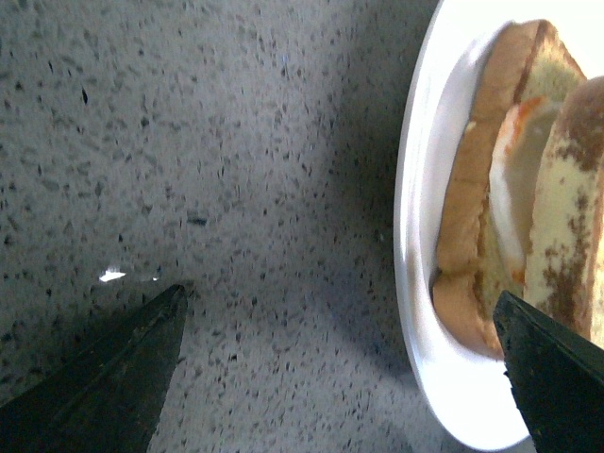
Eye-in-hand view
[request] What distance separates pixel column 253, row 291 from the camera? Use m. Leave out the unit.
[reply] 0.112
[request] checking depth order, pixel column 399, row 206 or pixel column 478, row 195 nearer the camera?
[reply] pixel column 399, row 206
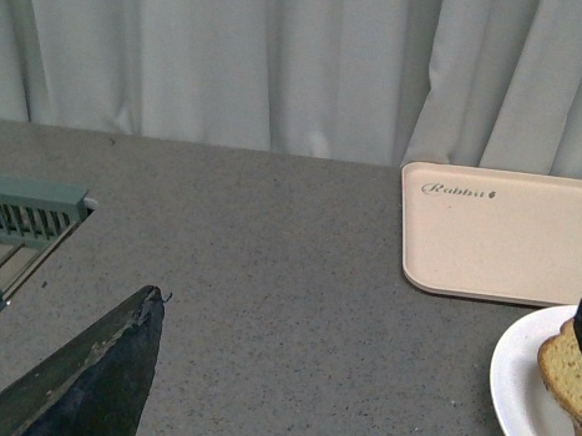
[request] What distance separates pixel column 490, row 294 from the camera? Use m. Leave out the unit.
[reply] 0.483
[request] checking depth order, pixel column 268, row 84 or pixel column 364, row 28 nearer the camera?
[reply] pixel column 364, row 28
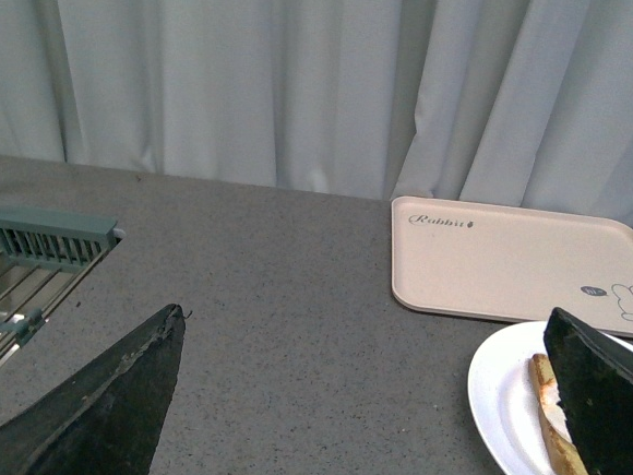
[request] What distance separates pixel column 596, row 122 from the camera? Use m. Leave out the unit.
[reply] 0.602
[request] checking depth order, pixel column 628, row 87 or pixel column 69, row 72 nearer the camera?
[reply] pixel column 628, row 87
